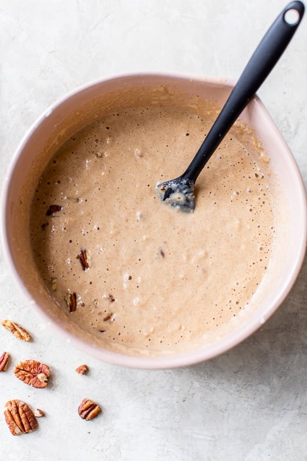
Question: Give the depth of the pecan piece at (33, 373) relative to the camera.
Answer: I'd say 24.8 in.

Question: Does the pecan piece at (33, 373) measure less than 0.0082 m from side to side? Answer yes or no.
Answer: no

